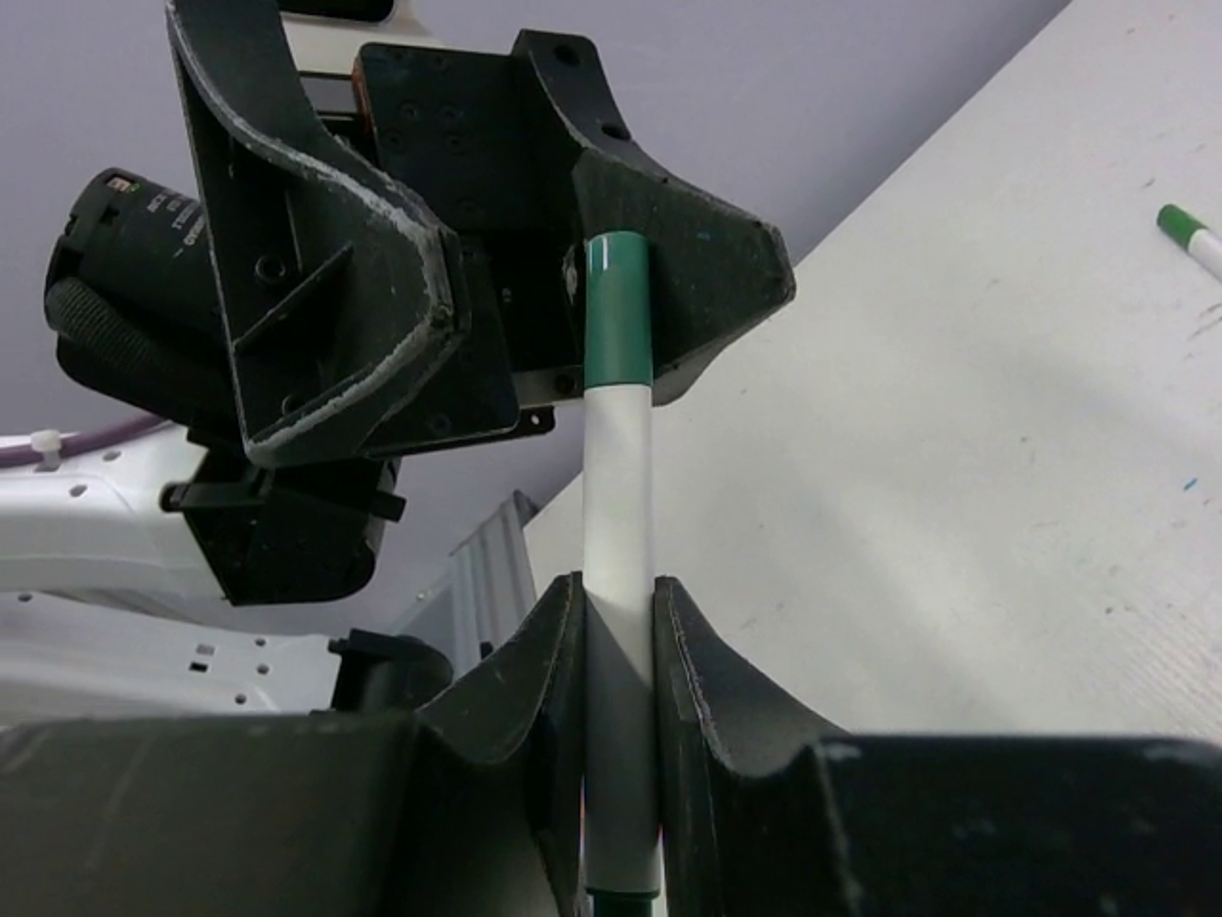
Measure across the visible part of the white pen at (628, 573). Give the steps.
Actual span ≈ 1.2 cm
Edge pixels: (583, 574), (653, 573)
Span in pixels = √((653 − 583)² + (574 − 573)²) = 70 px
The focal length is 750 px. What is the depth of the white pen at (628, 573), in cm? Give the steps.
Distance from the camera = focal length × actual span / span in pixels = 750 × 1.2 / 70 = 12.9 cm
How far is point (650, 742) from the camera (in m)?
0.119
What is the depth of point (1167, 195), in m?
0.398
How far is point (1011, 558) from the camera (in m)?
0.347
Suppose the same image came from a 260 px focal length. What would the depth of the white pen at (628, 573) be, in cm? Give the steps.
Distance from the camera = focal length × actual span / span in pixels = 260 × 1.2 / 70 = 4.5 cm
